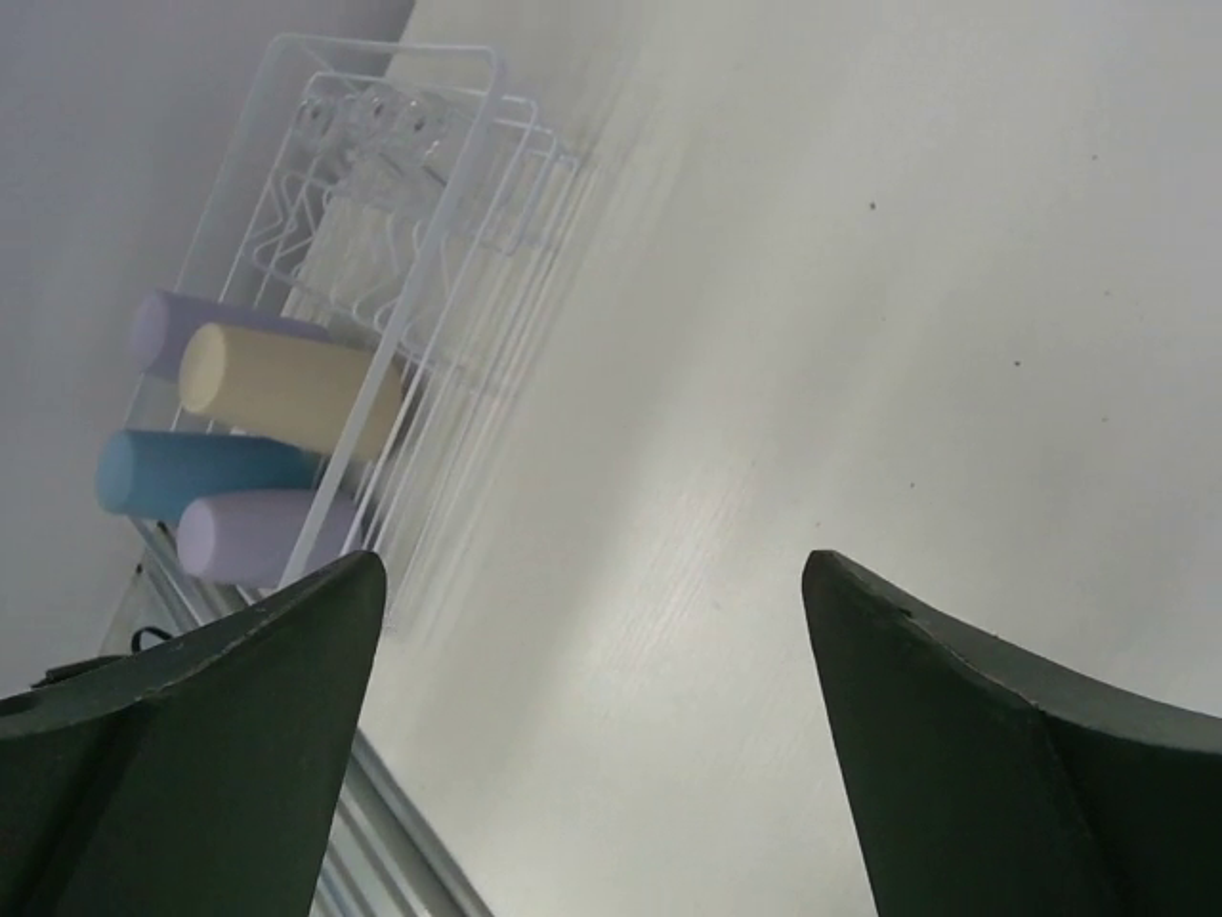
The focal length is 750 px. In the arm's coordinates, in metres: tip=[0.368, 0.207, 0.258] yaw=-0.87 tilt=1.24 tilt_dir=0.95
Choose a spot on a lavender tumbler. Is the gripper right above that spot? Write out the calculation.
Lavender tumbler: pixel (235, 535)
Where the gripper would land: (905, 632)
Error right in the image ≈ -0.399 m
Error up in the image ≈ 0.071 m
Image right, in the arm's axes = (cos(yaw), sin(yaw)) = (cos(-0.87), sin(-0.87)) = (0.645, -0.764)
Image up, in the arm's axes = (-sin(yaw), cos(yaw)) = (0.764, 0.645)
Move = error right × image right + error up × image up = -0.399 × (0.645, -0.764) + 0.071 × (0.764, 0.645) = (-0.203, 0.351) m
Target = tip + move = (0.368, 0.207) + (-0.203, 0.351) = (0.165, 0.558) m
Distance to move = √((-0.203)² + 0.351²) = 0.405 m
Lined up (within 0.02 m)? 0.405 ≥ 0.02, so no
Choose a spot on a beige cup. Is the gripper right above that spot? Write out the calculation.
Beige cup: pixel (277, 386)
Where the gripper would land: (905, 632)
Error right in the image ≈ -0.368 m
Error up in the image ≈ 0.170 m
Image right, in the arm's axes = (cos(yaw), sin(yaw)) = (cos(-0.87), sin(-0.87)) = (0.645, -0.764)
Image up, in the arm's axes = (-sin(yaw), cos(yaw)) = (0.764, 0.645)
Move = error right × image right + error up × image up = -0.368 × (0.645, -0.764) + 0.170 × (0.764, 0.645) = (-0.107, 0.391) m
Target = tip + move = (0.368, 0.207) + (-0.107, 0.391) = (0.261, 0.598) m
Distance to move = √((-0.107)² + 0.391²) = 0.405 m
Lined up (within 0.02 m)? 0.405 ≥ 0.02, so no
